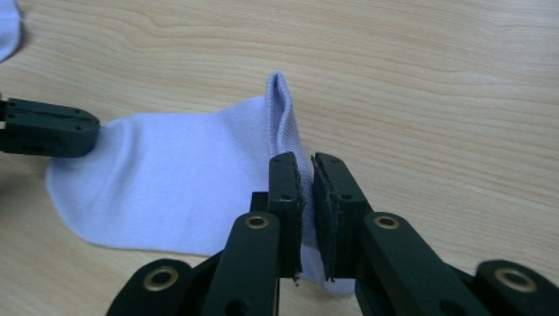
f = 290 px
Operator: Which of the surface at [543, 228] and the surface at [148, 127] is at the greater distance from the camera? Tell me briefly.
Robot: I think the surface at [148, 127].
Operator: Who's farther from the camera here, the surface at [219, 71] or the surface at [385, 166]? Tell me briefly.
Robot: The surface at [219, 71], it's more distant.
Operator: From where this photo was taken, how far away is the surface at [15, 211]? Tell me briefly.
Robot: It's roughly 0.159 meters from the lens.
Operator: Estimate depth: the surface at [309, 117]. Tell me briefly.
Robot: 0.167 meters, roughly.
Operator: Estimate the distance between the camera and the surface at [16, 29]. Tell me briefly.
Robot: The depth is 0.232 meters.
